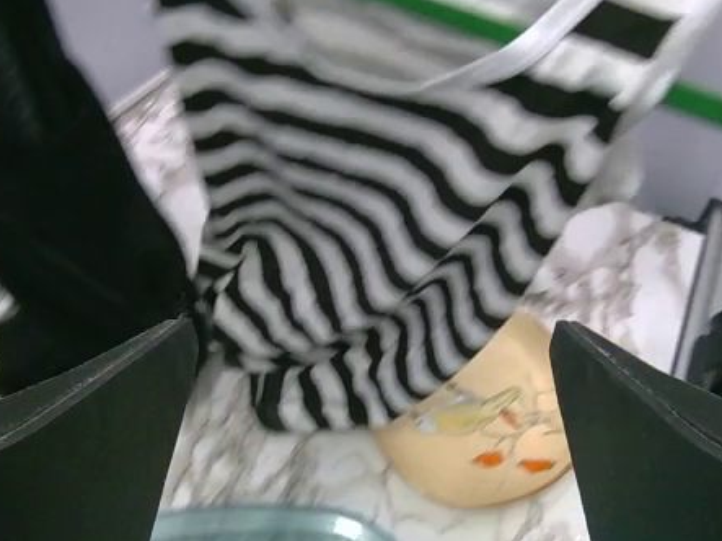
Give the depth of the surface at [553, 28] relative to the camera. 0.261 m
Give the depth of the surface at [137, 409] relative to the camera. 0.121 m
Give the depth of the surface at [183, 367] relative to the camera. 0.146 m
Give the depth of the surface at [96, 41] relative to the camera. 0.797 m
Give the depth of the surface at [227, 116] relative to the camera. 0.392 m
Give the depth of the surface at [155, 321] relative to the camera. 0.538 m
